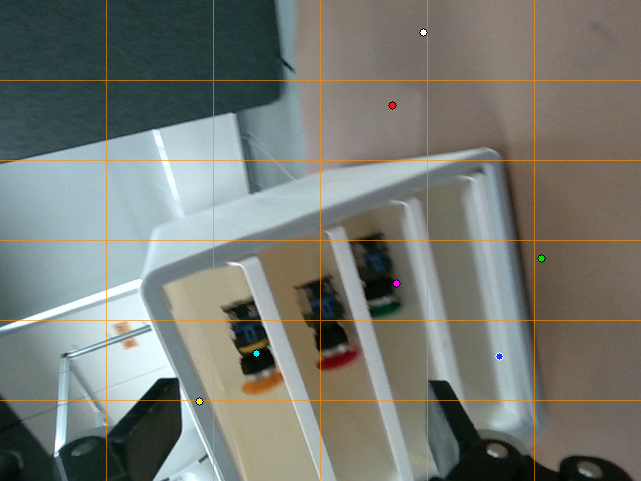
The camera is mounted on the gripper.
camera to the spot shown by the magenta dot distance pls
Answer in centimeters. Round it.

Estimated at 40 centimetres.

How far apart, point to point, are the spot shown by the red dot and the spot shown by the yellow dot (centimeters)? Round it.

It comes to 36 centimetres.

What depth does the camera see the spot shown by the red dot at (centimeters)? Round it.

The spot shown by the red dot sits about 47 centimetres away.

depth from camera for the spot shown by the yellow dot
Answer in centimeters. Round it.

It's about 28 centimetres away.

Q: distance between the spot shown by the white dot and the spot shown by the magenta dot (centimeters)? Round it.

roughly 24 centimetres

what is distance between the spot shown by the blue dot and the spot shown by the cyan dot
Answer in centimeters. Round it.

I get 23 centimetres.

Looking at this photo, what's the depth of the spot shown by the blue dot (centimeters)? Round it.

Close to 40 centimetres.

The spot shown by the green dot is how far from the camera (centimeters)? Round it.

Somewhere near 35 centimetres.

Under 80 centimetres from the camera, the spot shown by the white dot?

yes

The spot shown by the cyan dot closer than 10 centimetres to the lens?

no

